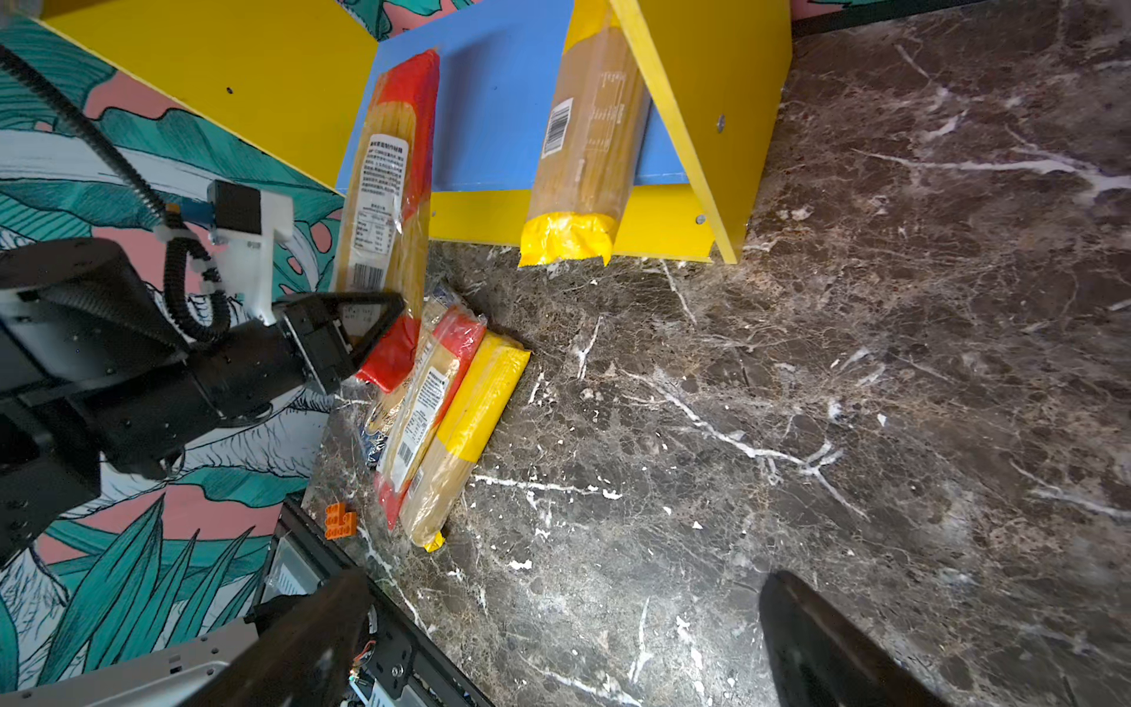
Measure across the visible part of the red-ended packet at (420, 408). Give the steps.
True span ≈ 27.5 cm
Opposite edges: (379, 496), (467, 308)
Span in the image = √((467 - 379)² + (496 - 308)²) = 208 px
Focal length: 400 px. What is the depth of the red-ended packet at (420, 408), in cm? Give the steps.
Depth = focal length × true span / span in the image = 400 × 27.5 / 208 = 52.9 cm
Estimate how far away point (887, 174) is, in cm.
32.9
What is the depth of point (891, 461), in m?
0.29
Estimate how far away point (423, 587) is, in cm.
51.5
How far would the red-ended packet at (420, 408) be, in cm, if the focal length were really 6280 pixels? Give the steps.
Depth = focal length × true span / span in the image = 6280 × 27.5 / 208 = 830.3 cm
